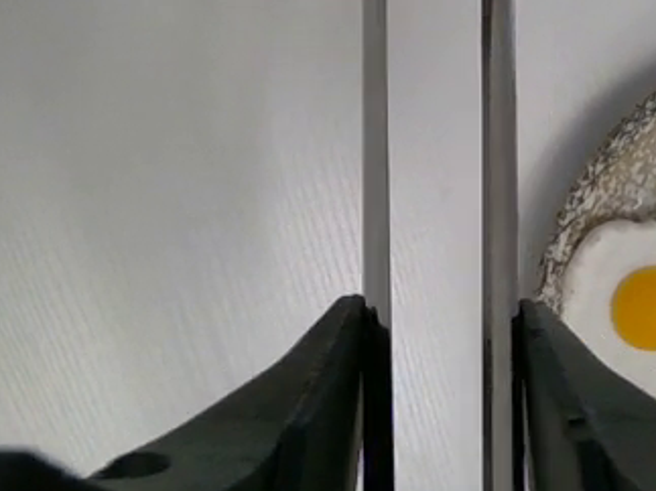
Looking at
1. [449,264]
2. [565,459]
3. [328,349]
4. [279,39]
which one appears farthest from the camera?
[449,264]

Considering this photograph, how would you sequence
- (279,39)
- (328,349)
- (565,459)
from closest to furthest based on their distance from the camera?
(565,459) < (328,349) < (279,39)

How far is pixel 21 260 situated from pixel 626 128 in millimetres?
253

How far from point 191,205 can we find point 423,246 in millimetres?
99

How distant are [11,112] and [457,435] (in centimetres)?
22.9

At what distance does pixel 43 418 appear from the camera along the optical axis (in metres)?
0.34

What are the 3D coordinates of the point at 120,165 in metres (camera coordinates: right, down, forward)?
(-0.080, -0.032, 0.326)

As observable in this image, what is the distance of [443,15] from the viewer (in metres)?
0.34

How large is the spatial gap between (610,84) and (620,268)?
0.09 meters

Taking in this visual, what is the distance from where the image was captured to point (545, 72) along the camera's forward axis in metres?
0.34

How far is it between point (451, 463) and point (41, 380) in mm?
177

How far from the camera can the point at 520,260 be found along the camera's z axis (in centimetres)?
35.6

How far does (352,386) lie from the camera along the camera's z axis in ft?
0.33

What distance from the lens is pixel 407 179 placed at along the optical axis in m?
0.34

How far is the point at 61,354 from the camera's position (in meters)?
0.33

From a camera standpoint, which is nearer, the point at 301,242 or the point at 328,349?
the point at 328,349

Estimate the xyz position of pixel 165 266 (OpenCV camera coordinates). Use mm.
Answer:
(-64, 8, 334)

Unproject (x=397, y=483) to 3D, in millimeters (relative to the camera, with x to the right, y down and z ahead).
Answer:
(32, 108, 362)

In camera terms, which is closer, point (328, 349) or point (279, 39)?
point (328, 349)

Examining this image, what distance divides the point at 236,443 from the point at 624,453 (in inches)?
1.52

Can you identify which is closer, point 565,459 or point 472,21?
point 565,459

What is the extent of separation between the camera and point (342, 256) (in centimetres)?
34.4

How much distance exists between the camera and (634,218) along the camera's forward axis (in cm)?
35.3
